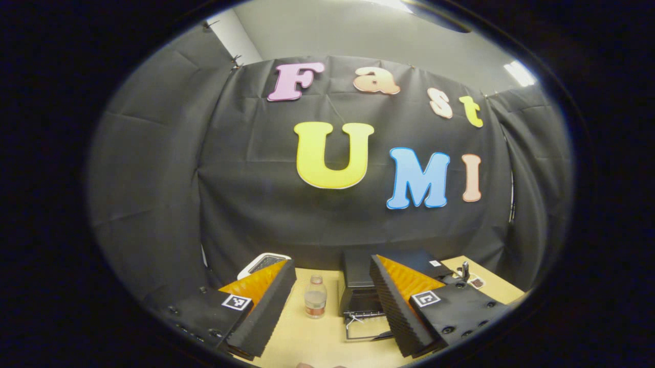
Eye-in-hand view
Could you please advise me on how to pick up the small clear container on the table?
Please grip it gently around its sides and keep it upright as you lift it.
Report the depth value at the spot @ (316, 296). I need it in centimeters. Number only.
32.8
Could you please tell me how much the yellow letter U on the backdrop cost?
I'm sorry, but the photo can't show what the yellow letter U cost.
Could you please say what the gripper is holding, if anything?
Nothing; its jaws are open.
